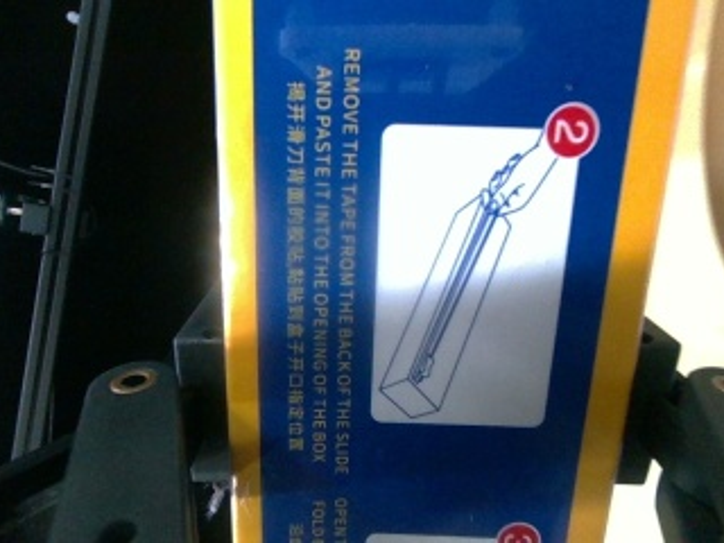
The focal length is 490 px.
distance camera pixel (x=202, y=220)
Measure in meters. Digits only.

0.872

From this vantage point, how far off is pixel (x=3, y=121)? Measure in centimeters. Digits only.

70.1

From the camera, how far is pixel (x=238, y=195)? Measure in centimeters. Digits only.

6.7

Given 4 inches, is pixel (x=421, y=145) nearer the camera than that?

yes

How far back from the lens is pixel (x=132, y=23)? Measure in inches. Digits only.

29.3

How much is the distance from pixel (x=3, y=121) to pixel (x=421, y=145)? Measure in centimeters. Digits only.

85.3

